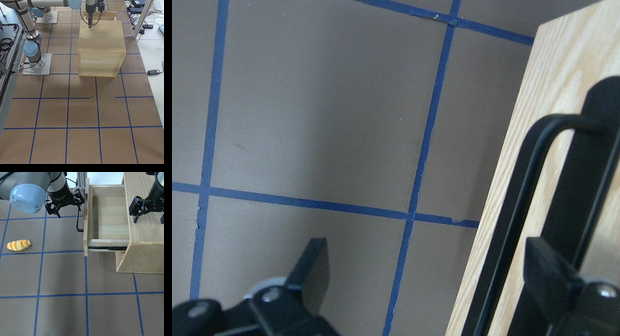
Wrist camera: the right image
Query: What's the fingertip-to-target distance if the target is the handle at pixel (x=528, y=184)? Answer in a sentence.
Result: I estimate 5.7 cm.
